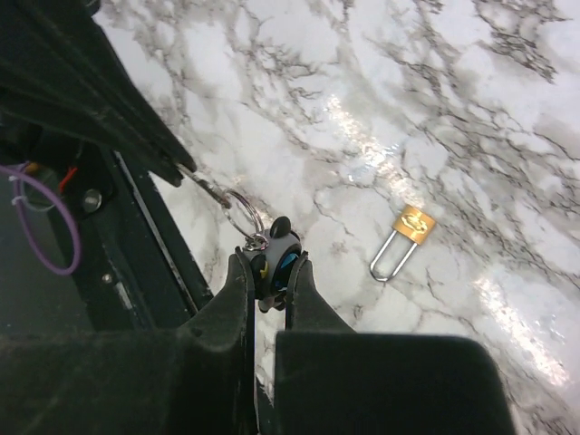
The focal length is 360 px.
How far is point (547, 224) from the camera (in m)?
0.29
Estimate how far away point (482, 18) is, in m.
0.33
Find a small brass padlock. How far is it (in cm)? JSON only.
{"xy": [413, 224], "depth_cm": 31.5}
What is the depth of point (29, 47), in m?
0.10
